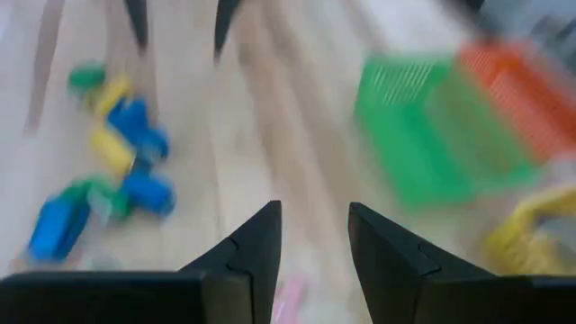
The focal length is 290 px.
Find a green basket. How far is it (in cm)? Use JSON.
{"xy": [453, 157], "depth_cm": 31.1}
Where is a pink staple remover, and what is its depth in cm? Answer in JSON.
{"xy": [284, 310], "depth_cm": 20.4}
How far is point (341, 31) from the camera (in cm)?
40.8
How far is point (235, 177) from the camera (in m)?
0.25
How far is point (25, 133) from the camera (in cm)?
23.4
